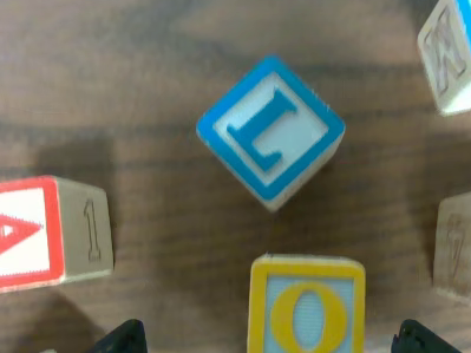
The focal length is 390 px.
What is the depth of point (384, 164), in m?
0.130
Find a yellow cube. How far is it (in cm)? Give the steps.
Position in the image: (307, 288)
Opposite edges: (250, 315), (364, 320)
Apparent span = sqrt((364 - 250)^2 + (320 - 315)^2) = 114 px
Actual span: about 2.9 cm
Depth = focal length * actual span / apparent span = 390 * 2.9 / 114 = 9.9 cm
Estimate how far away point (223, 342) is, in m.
0.128
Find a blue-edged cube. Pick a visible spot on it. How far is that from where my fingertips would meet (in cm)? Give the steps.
Where the fingertips would meet: at (263, 343), depth: about 9.5 cm
Blue-edged cube: at (270, 129), depth: about 10.3 cm
Forward = object depth - fingertip depth = 10.3 - 9.5 = 0.8 cm
Right of the fingertips: about 0.2 cm
Down from the fingertips: about -5.5 cm
Distance = sqrt(forward^2 + right^2 + down^2) = sqrt(0.8^2 + 0.2^2 + (-5.5)^2) = 5.6 cm
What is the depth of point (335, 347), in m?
0.096
